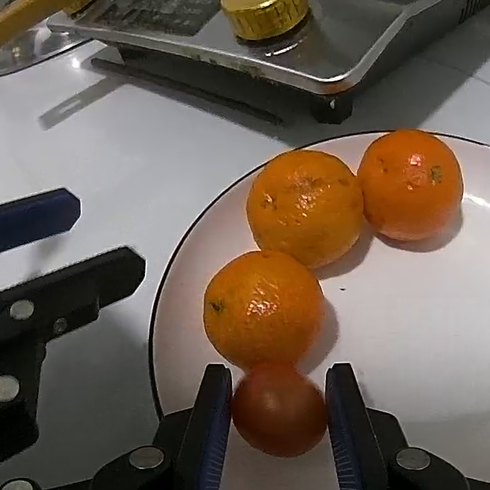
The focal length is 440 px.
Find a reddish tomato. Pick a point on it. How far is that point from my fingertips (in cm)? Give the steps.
Where the fingertips would meet: at (281, 380), depth ~ 12.9 cm
Reddish tomato: at (277, 406), depth ~ 10.7 cm
Ahead = object depth - fingertip depth = 10.7 - 12.9 = -2.2 cm
Right of the fingertips ~ -0.1 cm
Down from the fingertips ~ 0.1 cm
Distance = sqrt(ahead**2 + right**2 + down**2) = sqrt((-2.2)**2 + (-0.1)**2 + 0.1**2) = 2.2 cm
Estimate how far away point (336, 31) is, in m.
0.17
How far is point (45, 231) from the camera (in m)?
0.15
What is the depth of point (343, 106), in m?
0.24
